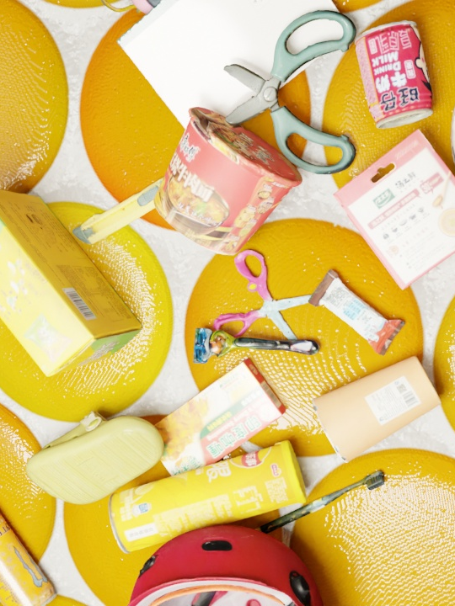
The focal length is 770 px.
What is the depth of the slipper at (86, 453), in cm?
90.9
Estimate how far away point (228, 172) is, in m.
0.768
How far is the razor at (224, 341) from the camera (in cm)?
86.7
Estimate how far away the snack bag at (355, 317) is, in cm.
85.2
